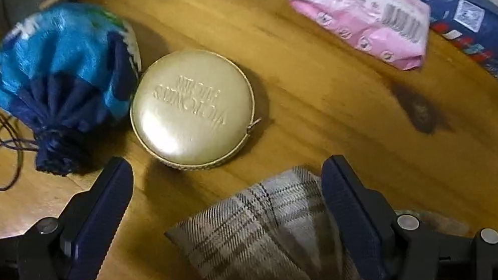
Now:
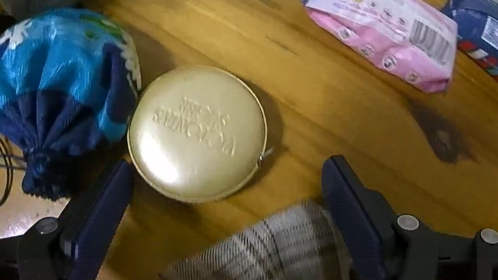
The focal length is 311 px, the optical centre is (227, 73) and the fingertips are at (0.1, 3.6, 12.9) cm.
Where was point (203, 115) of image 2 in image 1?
[197, 90]
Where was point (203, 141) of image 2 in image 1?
[198, 113]
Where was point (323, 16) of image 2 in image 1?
[303, 4]
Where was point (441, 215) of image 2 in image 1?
[423, 184]
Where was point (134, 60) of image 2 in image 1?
[134, 46]
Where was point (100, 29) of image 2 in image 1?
[103, 19]
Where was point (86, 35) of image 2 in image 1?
[92, 24]
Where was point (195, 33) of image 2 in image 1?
[187, 22]
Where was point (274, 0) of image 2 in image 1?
out of view
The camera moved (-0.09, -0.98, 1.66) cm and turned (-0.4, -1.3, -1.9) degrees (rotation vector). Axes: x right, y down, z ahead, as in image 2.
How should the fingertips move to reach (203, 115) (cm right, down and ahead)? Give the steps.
Same point in image 1: (197, 90)
Lens distortion: small
Corrected for the turn = (197, 90) rotated by (0.4, 1.3, 1.9) degrees = (204, 87)
Parallax in y = 87 - 115 = -28 px
Pixels from centre = 87 - 73 = 14 px
Depth = (focal length · move down - pixels from centre · move ahead) / parallax = (311 · (-0.98) - 14 · 1.66) / (-28) = (-304.78 - 23.24) / (-28) = -328.02 / (-28) = 11.7 cm
Right of the camera = (x - centre x) · depth / focal length = (203 - 227) · 11.7 / 311 = -0.9 cm
Down from the camera = (y - centre y) · depth / focal length = (115 - 73) · 11.7 / 311 = 1.6 cm
From the fingertips = (right, down, depth) - fingertips = (-0.9, 1.6, 11.7) - (0.1, 3.6, 12.9) = (-1.0, -2.0, -1.2) cm
Between the fingers? no
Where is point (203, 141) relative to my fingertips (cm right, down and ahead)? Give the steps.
Same point in image 1: (198, 113)
Lens distortion: small
Corrected for the turn = (198, 113) rotated by (0.4, 1.3, 1.9) degrees = (204, 110)
Parallax in y = 110 - 141 = -31 px
Pixels from centre = 110 - 73 = 37 px
Depth = (focal length · move down - pixels from centre · move ahead) / parallax = (311 · (-0.98) - 37 · 1.66) / (-31) = (-304.78 - 61.42) / (-31) = -366.2 / (-31) = 11.8 cm
Right of the camera = (x - centre x) · depth / focal length = (203 - 227) · 11.8 / 311 = -0.9 cm
Down from the camera = (y - centre y) · depth / focal length = (141 - 73) · 11.8 / 311 = 2.6 cm
From the fingertips = (right, down, depth) - fingertips = (-0.9, 2.6, 11.8) - (0.1, 3.6, 12.9) = (-1.0, -1.0, -1.1) cm
Between the fingers? maybe
